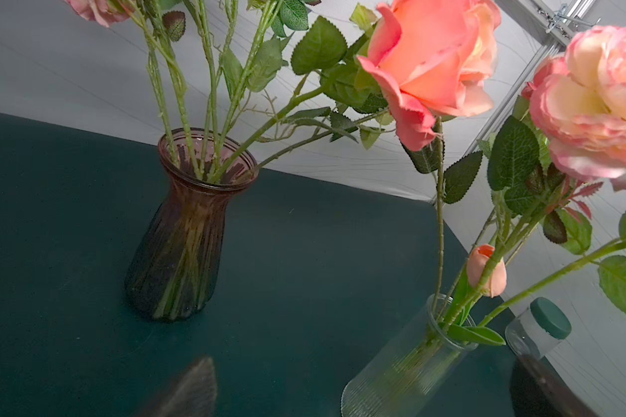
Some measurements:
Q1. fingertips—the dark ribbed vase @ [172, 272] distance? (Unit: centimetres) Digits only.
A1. 36.4

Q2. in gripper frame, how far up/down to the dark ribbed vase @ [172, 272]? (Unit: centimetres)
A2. down: 16.6

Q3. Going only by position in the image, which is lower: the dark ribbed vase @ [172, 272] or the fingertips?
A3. the fingertips

